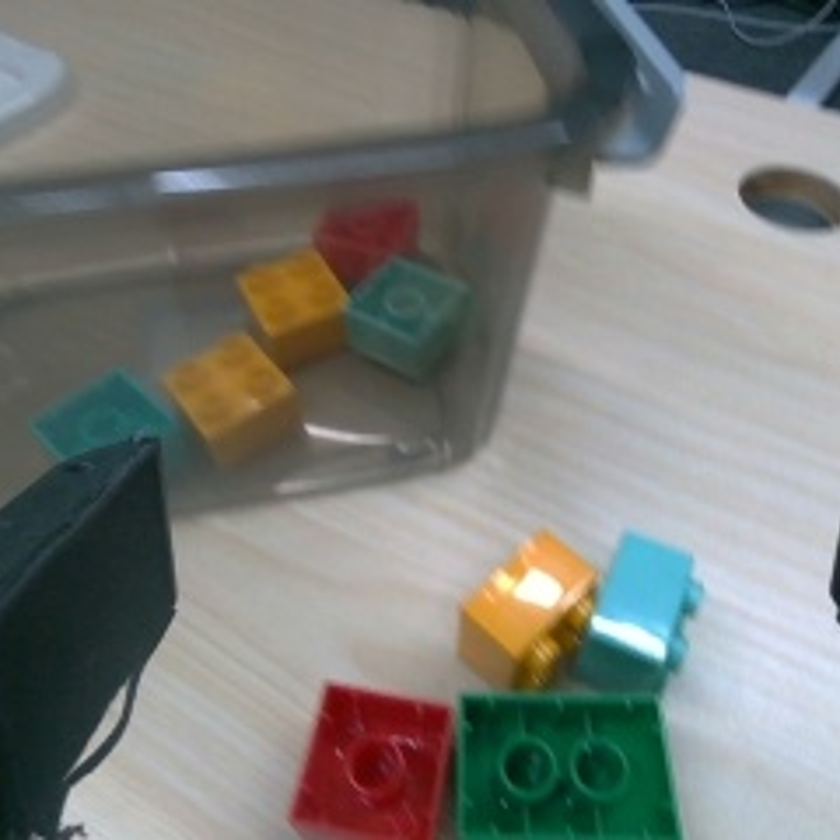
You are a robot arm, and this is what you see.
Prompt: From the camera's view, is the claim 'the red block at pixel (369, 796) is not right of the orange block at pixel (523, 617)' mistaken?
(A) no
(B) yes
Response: (A)

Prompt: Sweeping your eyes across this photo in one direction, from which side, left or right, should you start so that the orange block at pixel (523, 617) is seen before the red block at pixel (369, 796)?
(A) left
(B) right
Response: (B)

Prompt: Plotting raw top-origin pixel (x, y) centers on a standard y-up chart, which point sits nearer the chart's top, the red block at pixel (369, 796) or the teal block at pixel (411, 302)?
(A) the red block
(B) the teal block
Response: (A)

